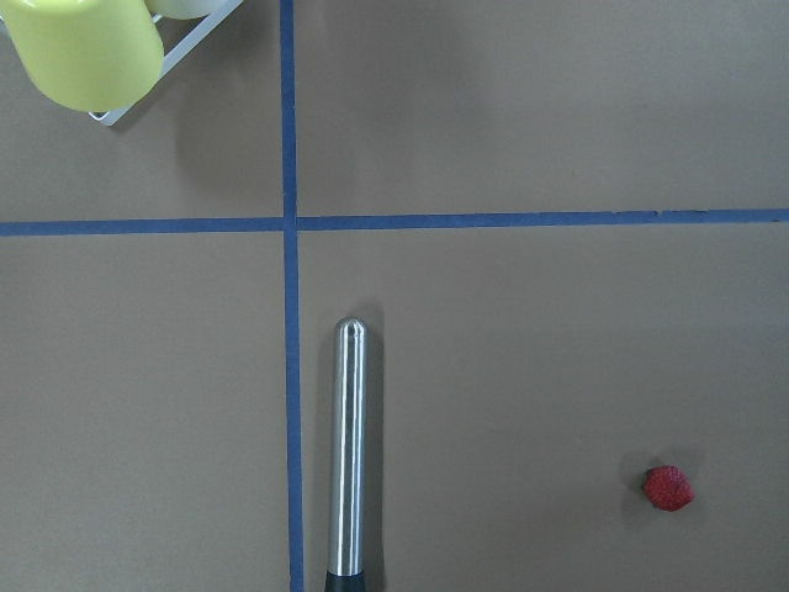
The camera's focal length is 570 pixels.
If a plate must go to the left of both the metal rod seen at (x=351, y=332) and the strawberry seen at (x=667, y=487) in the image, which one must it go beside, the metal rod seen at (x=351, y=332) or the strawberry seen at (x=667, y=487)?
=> The metal rod.
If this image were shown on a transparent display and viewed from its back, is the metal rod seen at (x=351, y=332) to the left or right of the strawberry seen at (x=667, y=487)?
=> Right.
